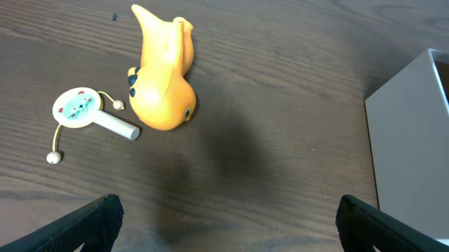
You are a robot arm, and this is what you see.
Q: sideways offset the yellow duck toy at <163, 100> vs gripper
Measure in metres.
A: 0.059 left
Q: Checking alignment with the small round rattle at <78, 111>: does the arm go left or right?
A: left
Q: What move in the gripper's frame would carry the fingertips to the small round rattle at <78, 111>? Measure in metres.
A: 0.163 left, 0.024 down, 0.162 forward
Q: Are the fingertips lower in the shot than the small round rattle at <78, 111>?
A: yes
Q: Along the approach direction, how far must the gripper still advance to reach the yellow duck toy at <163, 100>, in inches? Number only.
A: 5.2
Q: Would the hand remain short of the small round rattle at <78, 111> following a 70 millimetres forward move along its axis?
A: yes
